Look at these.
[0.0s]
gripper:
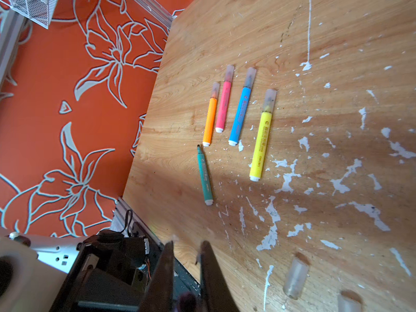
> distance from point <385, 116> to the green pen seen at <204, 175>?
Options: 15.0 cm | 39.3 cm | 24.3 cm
24.3 cm
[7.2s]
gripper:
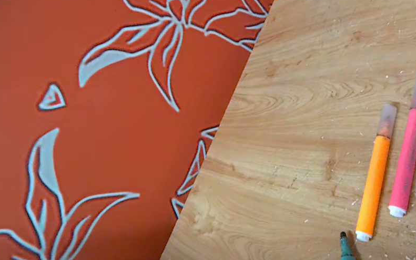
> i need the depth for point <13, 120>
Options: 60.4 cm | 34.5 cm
60.4 cm
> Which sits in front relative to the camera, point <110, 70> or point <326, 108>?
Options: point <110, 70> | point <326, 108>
point <326, 108>
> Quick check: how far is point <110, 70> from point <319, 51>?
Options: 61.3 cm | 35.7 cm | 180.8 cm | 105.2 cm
35.7 cm
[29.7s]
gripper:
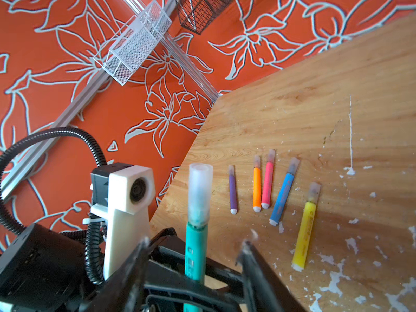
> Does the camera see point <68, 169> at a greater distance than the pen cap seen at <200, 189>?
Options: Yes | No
Yes
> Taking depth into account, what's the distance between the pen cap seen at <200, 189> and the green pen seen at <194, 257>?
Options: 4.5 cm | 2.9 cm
4.5 cm
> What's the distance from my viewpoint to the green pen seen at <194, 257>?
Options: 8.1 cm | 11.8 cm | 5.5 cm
11.8 cm
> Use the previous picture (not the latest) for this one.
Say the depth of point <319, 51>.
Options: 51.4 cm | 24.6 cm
51.4 cm
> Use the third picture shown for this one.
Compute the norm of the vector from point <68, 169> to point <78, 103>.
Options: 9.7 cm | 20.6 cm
20.6 cm
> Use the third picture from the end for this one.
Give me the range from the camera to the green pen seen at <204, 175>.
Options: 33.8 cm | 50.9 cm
33.8 cm
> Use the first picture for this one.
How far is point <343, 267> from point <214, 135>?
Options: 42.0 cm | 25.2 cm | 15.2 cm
25.2 cm
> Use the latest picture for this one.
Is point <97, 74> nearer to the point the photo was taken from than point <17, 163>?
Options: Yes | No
No
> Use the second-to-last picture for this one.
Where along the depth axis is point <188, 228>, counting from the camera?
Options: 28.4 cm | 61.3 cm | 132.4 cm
61.3 cm
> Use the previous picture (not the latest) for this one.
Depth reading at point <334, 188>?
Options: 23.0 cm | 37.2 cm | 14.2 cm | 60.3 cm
37.2 cm
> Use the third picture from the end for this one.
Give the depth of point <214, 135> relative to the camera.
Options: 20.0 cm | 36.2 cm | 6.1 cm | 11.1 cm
36.2 cm
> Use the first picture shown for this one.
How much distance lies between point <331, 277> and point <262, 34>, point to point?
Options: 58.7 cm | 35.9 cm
35.9 cm
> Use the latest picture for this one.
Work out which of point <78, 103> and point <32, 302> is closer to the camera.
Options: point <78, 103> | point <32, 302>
point <32, 302>
